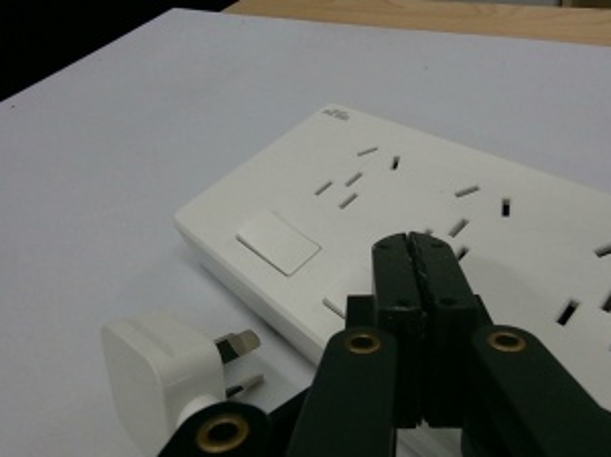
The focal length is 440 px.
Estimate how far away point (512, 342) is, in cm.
7.0
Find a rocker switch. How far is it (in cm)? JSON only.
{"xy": [277, 242], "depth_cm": 13.9}
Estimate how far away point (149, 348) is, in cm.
10.5
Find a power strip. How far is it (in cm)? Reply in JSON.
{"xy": [551, 252], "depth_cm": 11.6}
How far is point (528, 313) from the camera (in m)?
0.105
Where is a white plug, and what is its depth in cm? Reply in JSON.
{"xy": [165, 372], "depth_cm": 10.1}
